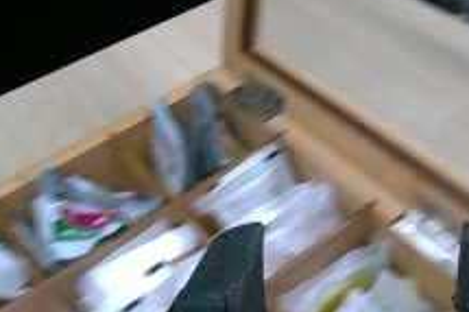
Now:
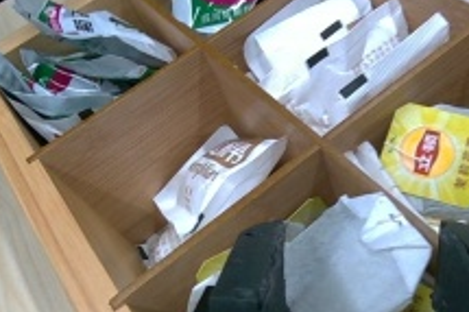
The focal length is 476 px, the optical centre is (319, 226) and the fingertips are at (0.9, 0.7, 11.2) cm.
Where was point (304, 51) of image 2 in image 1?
[130, 287]
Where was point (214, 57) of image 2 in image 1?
[51, 297]
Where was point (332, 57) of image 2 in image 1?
[146, 303]
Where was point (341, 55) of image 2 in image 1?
[154, 300]
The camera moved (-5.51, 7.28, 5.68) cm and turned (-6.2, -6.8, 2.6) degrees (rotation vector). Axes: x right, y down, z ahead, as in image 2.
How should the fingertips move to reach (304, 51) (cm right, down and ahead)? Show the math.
Match in image 1: (130, 287)
Lens distortion: small
Without the rotation = (130, 287) rotated by (6.2, 6.8, -2.6) degrees = (196, 241)
Shift in y = 241 − 51 = 190 px
Pixels from centre = 241 − 226 = 15 px
Depth = (focal length × move down − pixels from centre × move ahead) ÷ shift = (476 × 7.28 − 15 × 5.68) ÷ 190 = (3465.28 − 85.2) ÷ 190 = 3380.08 ÷ 190 = 17.8 cm
Right of the camera = (x − centre x) × depth ÷ focal length = (304 − 319) × 17.8 ÷ 476 = -0.6 cm
Down from the camera = (y − centre y) × depth ÷ focal length = (51 − 226) × 17.8 ÷ 476 = -6.5 cm
From the fingertips = (right, down, depth) − fingertips = (-0.6, -6.5, 17.8) − (0.9, 0.7, 11.2) = (-1.5, -7.2, 6.6) cm
Between the fingers? no
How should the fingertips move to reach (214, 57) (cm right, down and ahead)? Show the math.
Match in image 1: (51, 297)
Lens distortion: small
Without the rotation = (51, 297) rotated by (6.2, 6.8, -2.6) degrees = (126, 252)
Shift in y = 252 − 57 = 195 px
Pixels from centre = 252 − 226 = 26 px
Depth = (focal length × move down − pixels from centre × move ahead) ÷ shift = (476 × 7.28 − 26 × 5.68) ÷ 195 = (3465.28 − 147.68) ÷ 195 = 3317.6 ÷ 195 = 17.0 cm
Right of the camera = (x − centre x) × depth ÷ focal length = (214 − 319) × 17.0 ÷ 476 = -3.8 cm
Down from the camera = (y − centre y) × depth ÷ focal length = (57 − 226) × 17.0 ÷ 476 = -6.0 cm
From the fingertips = (right, down, depth) − fingertips = (-3.8, -6.0, 17.0) − (0.9, 0.7, 11.2) = (-4.7, -6.7, 5.8) cm
Between the fingers? no
